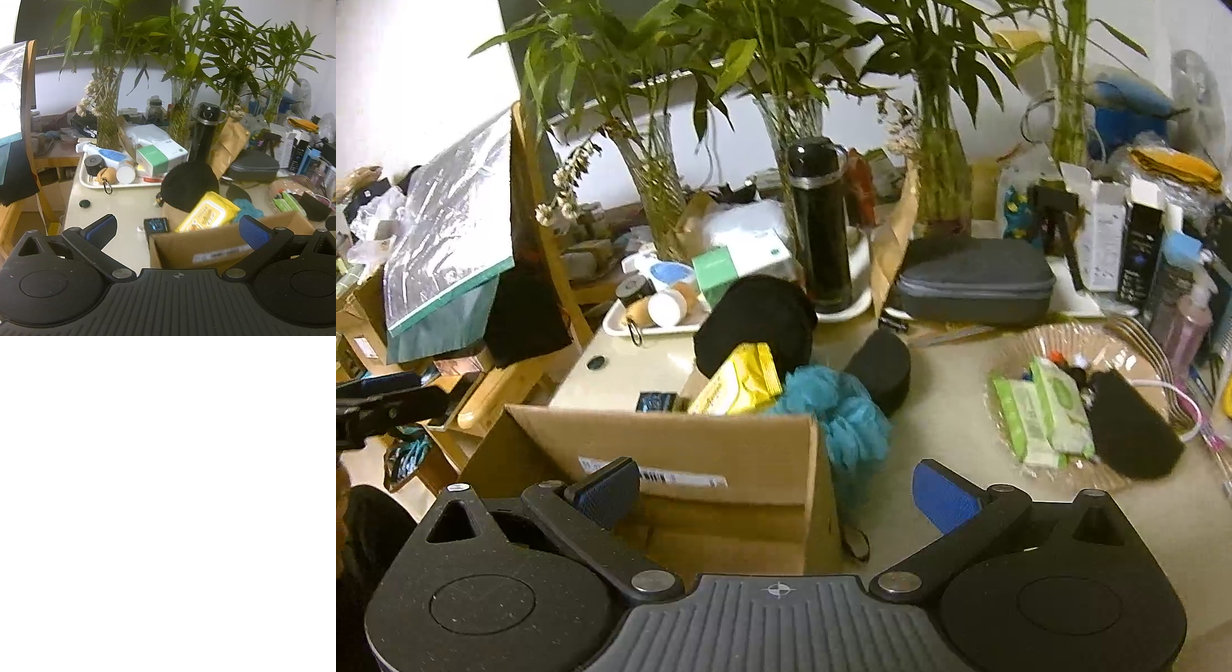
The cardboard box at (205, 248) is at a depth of 9.9 inches.
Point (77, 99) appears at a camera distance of 40.3 inches.
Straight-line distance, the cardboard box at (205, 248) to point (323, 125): 40.5 inches.
